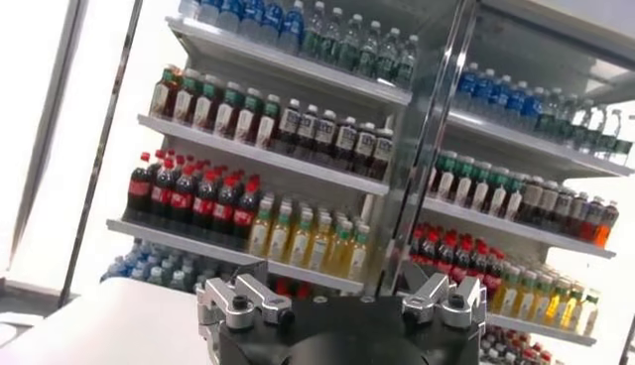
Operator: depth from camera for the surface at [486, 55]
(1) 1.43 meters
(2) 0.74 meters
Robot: 1
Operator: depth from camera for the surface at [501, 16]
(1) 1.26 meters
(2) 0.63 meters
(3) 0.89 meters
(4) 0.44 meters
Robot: 1
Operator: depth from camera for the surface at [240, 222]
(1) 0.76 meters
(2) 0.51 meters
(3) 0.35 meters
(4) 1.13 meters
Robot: 4
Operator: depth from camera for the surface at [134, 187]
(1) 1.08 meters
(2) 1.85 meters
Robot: 1
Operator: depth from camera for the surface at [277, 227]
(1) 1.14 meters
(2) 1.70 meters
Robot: 1
